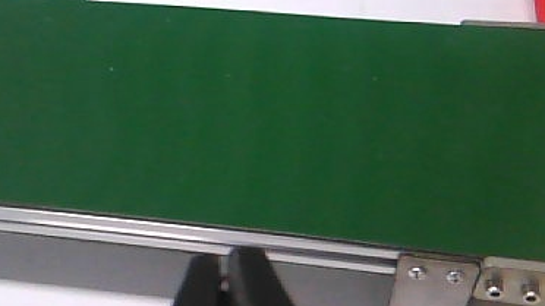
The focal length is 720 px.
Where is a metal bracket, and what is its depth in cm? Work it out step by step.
Pixel: (432, 287)
Edge pixels: (392, 291), (468, 301)
Apparent size = √((468 − 392)² + (301 − 291)²) = 77 px
Actual size ≈ 3.2 cm
Depth = focal length × actual size ÷ apparent size = 720 × 3.2 ÷ 77 = 29.9 cm
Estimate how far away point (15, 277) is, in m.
0.381
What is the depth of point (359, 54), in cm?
38.3
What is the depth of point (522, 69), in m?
0.370
